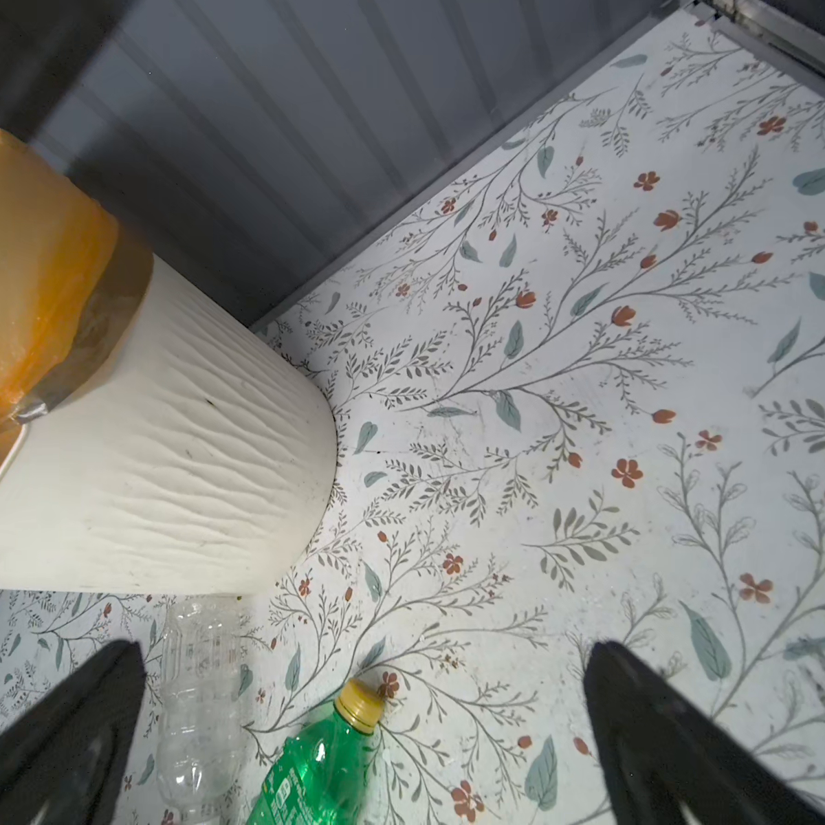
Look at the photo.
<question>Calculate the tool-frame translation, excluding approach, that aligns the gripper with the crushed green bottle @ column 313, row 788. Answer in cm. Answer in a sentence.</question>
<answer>Move the gripper 3.0 centimeters left and 24.5 centimeters down.</answer>
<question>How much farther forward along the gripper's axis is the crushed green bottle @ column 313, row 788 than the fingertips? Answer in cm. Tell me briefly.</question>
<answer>About 9.5 centimeters, forward only.</answer>
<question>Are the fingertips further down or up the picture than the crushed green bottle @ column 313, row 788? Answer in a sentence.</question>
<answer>In the picture, the fingertips appear further up.</answer>
